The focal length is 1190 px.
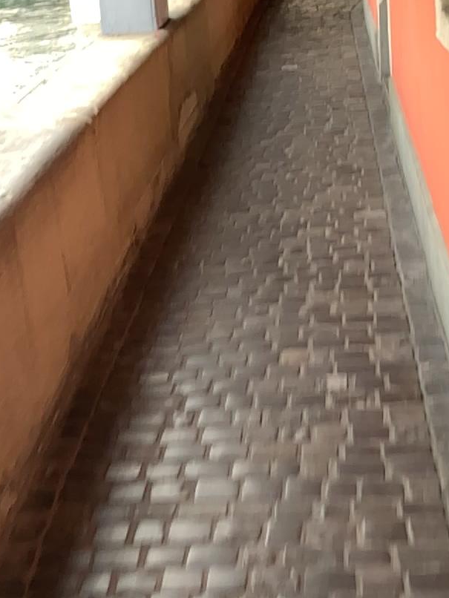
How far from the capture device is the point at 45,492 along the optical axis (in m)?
2.96

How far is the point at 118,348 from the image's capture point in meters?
3.78

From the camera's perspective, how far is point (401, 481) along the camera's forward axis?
9.48 ft

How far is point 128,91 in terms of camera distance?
464 cm

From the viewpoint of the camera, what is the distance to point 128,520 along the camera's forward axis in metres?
2.81

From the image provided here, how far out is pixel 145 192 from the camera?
475 cm

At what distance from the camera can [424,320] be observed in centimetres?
341

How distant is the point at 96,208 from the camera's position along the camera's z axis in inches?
157

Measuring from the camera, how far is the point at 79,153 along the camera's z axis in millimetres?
3841
